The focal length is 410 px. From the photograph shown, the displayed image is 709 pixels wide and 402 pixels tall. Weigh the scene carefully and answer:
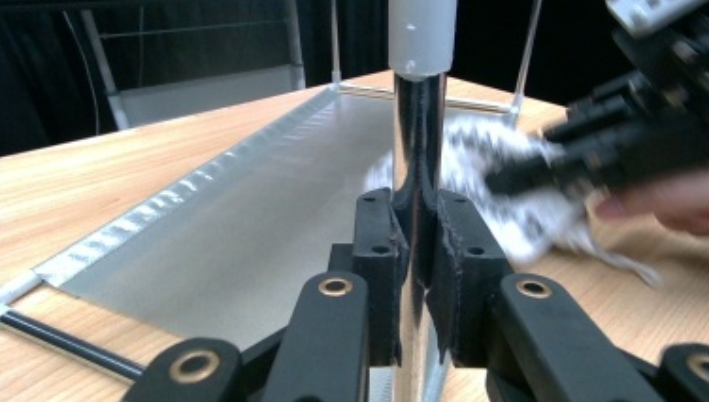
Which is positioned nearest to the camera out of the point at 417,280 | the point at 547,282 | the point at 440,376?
the point at 547,282

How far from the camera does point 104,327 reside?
243 mm

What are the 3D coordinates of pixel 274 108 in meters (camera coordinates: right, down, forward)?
(-0.110, -0.128, 0.572)

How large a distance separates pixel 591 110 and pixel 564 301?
227 millimetres

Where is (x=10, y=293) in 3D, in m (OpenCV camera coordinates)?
(-0.219, 0.059, 0.269)

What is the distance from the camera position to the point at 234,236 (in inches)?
12.41

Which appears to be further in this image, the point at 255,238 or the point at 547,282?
the point at 255,238

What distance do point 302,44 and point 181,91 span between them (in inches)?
21.39

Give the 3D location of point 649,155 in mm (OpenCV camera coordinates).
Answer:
(156, -24, 208)

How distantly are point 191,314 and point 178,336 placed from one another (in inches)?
0.66

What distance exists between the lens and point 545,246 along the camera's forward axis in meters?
0.291

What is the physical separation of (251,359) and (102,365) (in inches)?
7.89

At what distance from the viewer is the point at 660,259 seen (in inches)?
10.84

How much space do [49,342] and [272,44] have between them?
69.30 inches

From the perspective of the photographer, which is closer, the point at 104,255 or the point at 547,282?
the point at 547,282

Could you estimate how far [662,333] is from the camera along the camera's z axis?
222 millimetres

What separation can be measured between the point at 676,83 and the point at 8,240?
44.7cm

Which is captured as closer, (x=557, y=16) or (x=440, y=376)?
(x=440, y=376)

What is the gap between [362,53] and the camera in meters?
2.353

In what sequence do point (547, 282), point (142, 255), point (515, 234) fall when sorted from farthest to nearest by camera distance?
point (142, 255) → point (515, 234) → point (547, 282)

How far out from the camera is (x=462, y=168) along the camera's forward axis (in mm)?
265

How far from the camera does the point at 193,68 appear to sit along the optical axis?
5.730 ft

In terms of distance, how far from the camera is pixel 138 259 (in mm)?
295
